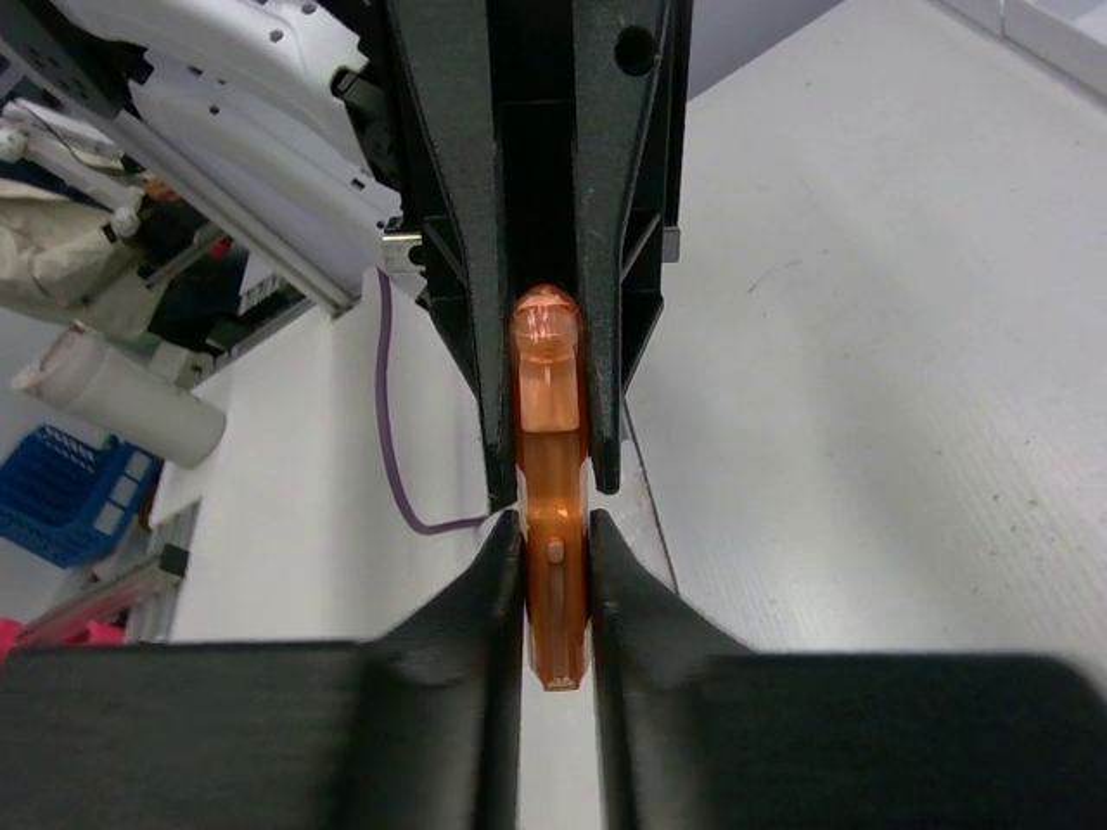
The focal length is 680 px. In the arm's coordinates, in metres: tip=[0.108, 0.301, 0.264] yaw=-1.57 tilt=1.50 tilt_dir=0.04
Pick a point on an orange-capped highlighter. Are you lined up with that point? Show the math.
Orange-capped highlighter: pixel (547, 332)
Where the gripper would land if lowered straight down: (560, 507)
Gap right in the picture ≈ 0.025 m
Gap up in the picture ≈ 0.004 m
Picture right, in the arm's axes = (cos(yaw), sin(yaw)) = (cos(-1.57), sin(-1.57)) = (0.001, -1.000)
Picture up, in the arm's axes = (-sin(yaw), cos(yaw)) = (1.000, 0.001)
Move = gap right * picture right + gap up * picture up = 0.025 * (0.001, -1.000) + 0.004 * (1.000, 0.001) = (0.004, -0.025) m
New position = tip + move = (0.108, 0.301) + (0.004, -0.025) = (0.112, 0.276) m
Length of the move = sqrt(0.004^2 + (-0.025)^2) = 0.025 m
Lined up (within 0.02 m)? 0.025 >= 0.02, so no
